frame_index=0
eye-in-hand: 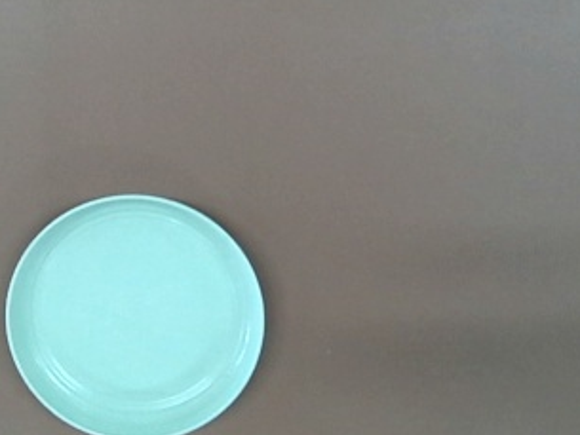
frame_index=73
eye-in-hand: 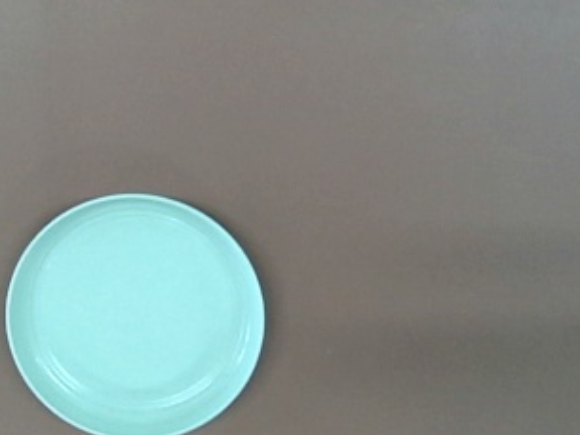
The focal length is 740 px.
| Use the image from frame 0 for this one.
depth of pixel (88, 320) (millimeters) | 570 |
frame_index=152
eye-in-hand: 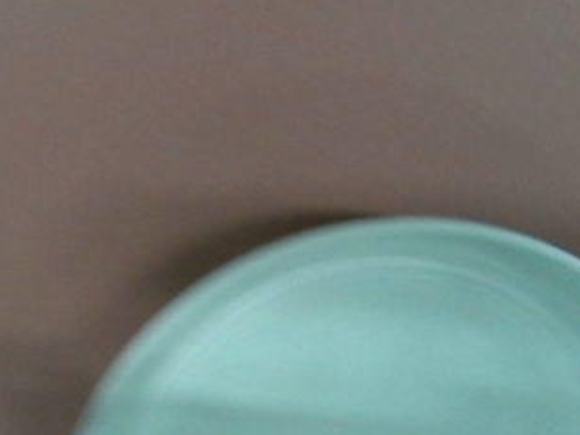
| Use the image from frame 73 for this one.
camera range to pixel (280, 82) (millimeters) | 556 |
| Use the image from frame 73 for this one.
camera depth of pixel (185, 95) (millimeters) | 550 |
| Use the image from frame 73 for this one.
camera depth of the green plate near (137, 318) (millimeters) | 574 |
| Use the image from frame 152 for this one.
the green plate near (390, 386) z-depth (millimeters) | 237 |
